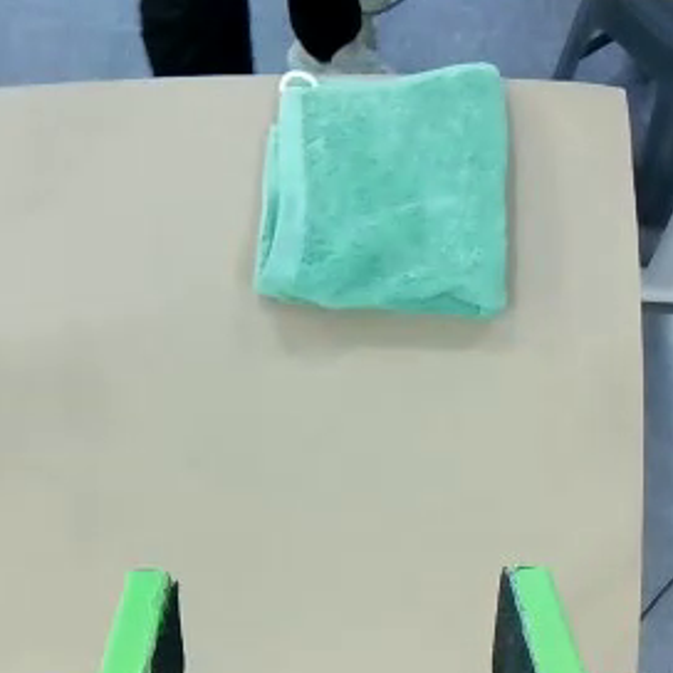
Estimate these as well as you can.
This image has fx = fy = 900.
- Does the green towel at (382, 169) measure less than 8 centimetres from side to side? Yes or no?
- no
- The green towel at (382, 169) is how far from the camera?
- 60.6 centimetres
